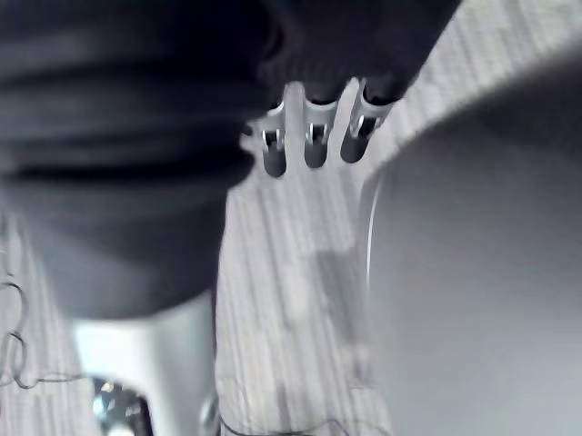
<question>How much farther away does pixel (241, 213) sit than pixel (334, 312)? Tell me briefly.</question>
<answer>The depth gap between pixel (334, 312) and the farther pixel (241, 213) is 106 millimeters.</answer>
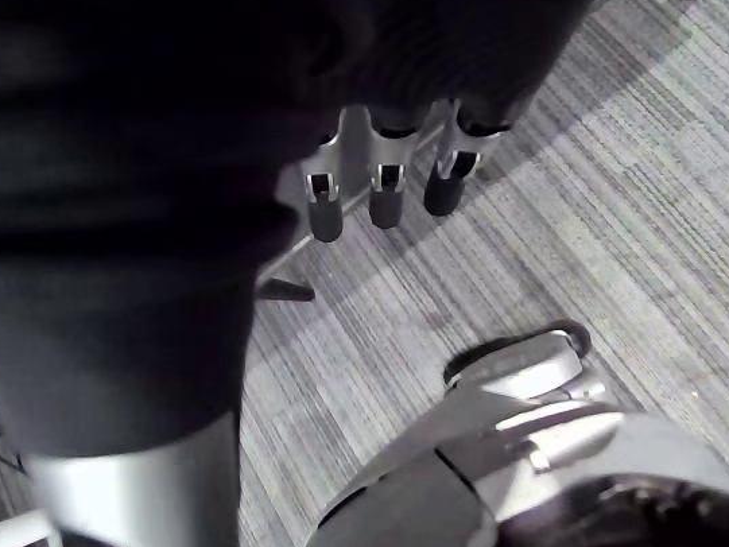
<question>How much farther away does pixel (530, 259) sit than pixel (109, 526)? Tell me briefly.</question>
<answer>The depth gap between pixel (109, 526) and the farther pixel (530, 259) is 530 millimeters.</answer>
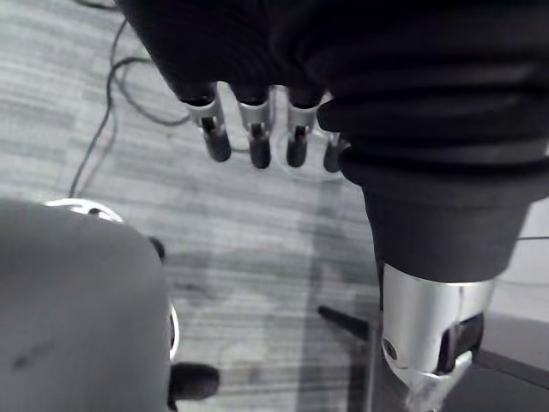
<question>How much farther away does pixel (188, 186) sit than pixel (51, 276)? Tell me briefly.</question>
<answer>The depth gap between pixel (51, 276) and the farther pixel (188, 186) is 431 millimeters.</answer>
